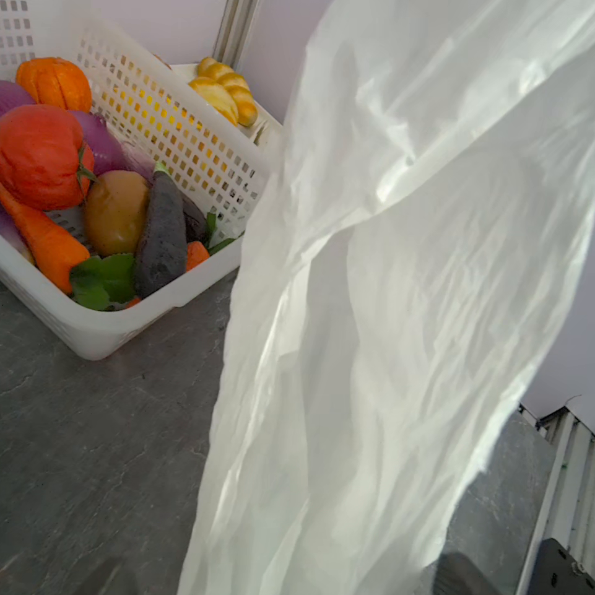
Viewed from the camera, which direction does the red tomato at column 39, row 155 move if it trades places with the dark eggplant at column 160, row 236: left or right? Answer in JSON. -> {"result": "right"}
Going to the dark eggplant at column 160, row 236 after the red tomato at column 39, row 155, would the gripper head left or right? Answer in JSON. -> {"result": "right"}
